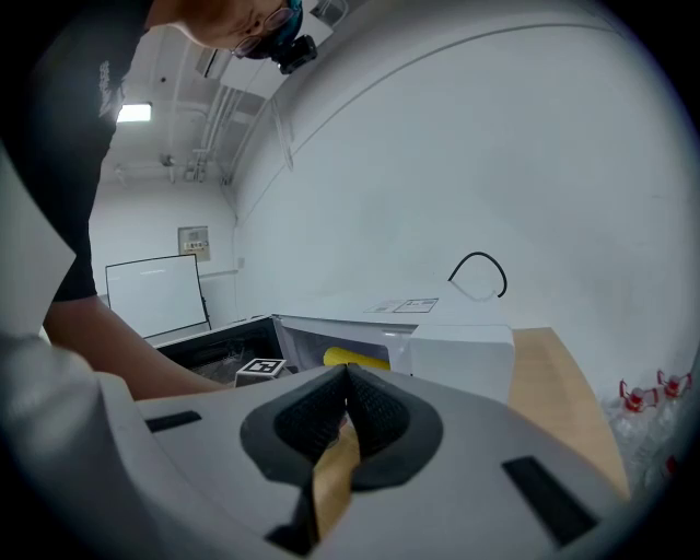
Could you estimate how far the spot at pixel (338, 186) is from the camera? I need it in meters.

Roughly 0.813 meters.

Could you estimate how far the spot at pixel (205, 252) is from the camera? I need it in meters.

Roughly 1.736 meters.

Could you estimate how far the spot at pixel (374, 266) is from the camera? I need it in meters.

Roughly 0.758 meters.

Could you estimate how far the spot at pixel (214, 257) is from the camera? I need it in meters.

Roughly 1.823 meters.

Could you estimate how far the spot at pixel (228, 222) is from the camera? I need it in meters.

Roughly 1.946 meters.

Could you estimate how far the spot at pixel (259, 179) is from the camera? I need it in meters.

Roughly 1.397 meters.

